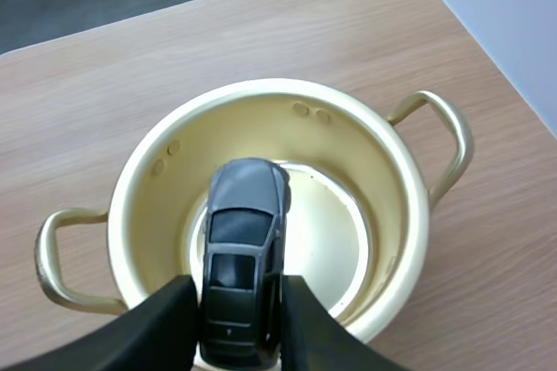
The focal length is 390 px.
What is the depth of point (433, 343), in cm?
22.6
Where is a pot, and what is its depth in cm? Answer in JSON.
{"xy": [398, 212], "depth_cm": 20.1}
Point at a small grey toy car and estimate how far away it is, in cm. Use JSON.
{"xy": [243, 252], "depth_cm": 11.0}
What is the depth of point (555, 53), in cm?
26.0
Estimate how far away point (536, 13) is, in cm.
26.4
